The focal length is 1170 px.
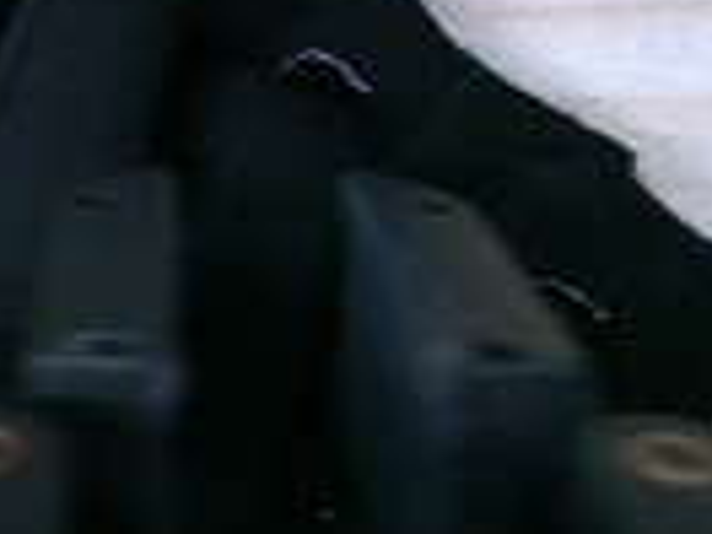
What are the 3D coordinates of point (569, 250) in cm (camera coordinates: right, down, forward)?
(1.7, -0.2, 10.2)

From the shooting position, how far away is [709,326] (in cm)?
10.8

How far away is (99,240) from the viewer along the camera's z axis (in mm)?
89

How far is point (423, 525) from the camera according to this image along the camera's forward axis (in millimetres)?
79

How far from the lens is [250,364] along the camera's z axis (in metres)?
0.101

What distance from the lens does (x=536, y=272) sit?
102 mm

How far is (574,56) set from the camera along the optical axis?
0.131m

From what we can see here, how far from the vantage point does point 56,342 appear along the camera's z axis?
75 mm

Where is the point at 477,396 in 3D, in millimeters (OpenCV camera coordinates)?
(7, 8, 75)

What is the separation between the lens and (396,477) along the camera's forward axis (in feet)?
0.273

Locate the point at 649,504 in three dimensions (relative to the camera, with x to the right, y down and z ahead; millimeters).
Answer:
(16, 13, 70)

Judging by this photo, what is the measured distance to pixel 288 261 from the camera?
0.105 meters

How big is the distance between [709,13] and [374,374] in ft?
0.209
